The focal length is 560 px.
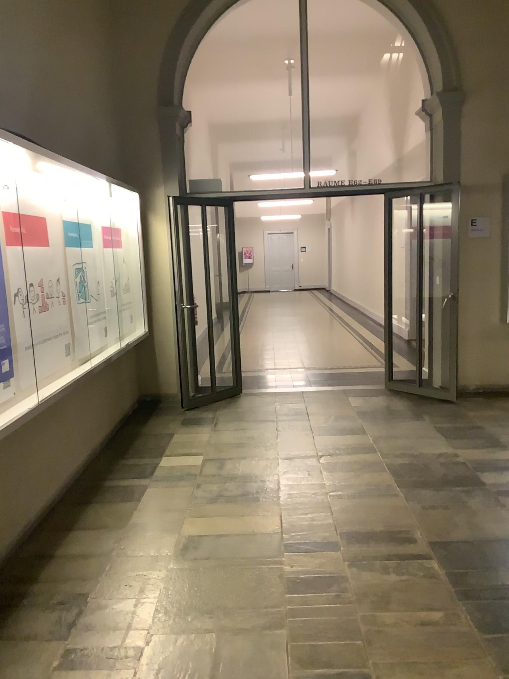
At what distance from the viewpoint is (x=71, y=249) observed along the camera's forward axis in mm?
3938

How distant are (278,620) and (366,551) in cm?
68

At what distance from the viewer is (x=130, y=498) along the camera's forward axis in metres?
3.62

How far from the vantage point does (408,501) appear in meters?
3.40

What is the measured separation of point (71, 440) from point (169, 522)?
1.06 m

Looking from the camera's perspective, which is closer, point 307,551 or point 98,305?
point 307,551

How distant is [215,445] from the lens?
4.55m

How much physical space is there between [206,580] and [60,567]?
77 cm

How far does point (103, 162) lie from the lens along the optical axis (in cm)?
483

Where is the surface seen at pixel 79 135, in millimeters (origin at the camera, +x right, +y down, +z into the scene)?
(-1331, -1505, 4277)

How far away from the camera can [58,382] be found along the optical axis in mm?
3576

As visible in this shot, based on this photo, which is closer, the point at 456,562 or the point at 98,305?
the point at 456,562

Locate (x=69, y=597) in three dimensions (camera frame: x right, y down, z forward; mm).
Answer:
(-859, 1232, 2602)

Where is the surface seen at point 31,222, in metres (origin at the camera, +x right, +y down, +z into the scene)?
(-1.31, -0.64, 3.29)

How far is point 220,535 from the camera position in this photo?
3.10m

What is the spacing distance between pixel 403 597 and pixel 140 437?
2.87 m

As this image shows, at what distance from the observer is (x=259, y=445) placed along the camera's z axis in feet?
14.8

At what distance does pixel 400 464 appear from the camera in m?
3.97

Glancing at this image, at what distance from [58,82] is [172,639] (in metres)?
3.59

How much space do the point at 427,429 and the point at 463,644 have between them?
102 inches
